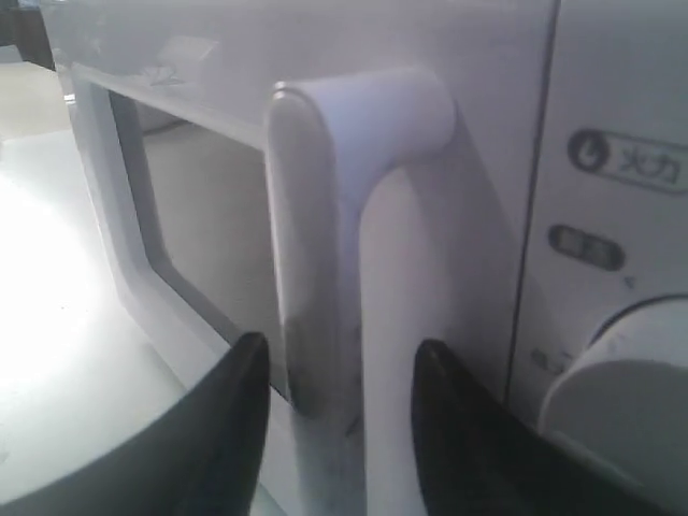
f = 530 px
Give the range difference of the surface at (88, 344) relative to the surface at (245, 390).

approx. 295 mm

How much farther than the surface at (423, 366) is the surface at (97, 439) from the camera?

approx. 198 mm

Camera-wise, the surface at (330, 298) or the surface at (23, 400), which is closer?

the surface at (330, 298)

